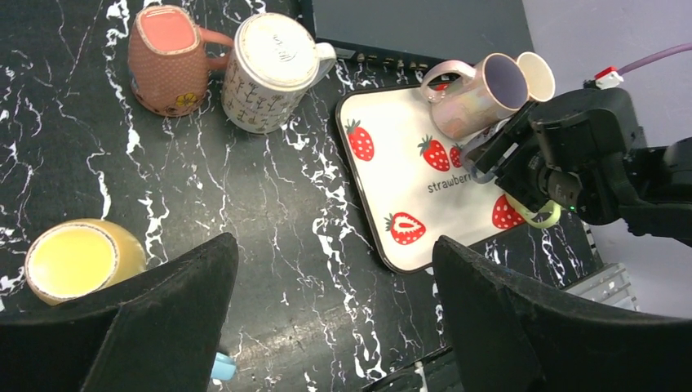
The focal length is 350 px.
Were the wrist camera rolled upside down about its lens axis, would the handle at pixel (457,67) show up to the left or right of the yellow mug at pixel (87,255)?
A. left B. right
A
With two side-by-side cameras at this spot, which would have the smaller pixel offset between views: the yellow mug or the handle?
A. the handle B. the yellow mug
A
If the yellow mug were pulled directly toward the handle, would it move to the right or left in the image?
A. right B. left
A
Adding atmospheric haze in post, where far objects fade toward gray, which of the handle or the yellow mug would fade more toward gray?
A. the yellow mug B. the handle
B
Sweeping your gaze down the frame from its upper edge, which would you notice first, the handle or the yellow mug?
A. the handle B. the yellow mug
A
